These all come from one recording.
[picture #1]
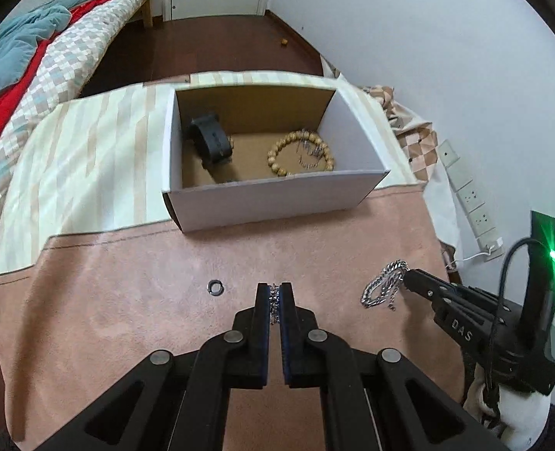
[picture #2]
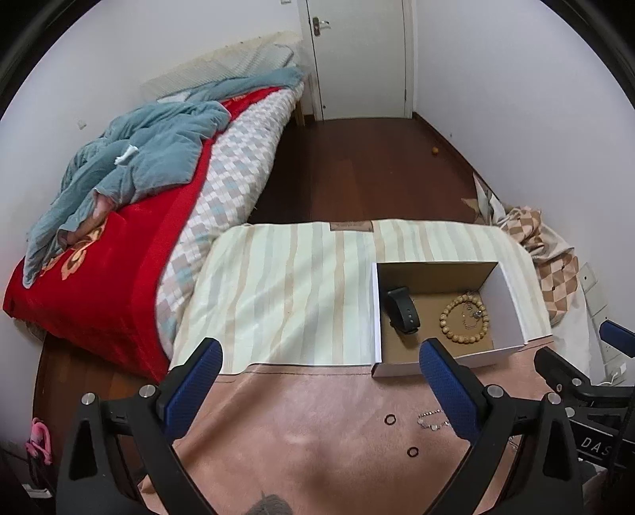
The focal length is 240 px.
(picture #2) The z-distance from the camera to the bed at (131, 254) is 36 cm.
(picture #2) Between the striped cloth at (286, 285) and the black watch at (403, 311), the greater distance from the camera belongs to the striped cloth.
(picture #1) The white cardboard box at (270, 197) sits 18 cm from the camera.
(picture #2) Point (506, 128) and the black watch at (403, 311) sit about 119 cm from each other.
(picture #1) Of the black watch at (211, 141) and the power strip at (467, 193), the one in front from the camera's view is the black watch.
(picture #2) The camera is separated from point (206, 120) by 63 cm.
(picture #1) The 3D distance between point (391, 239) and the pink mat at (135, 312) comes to 27 cm.
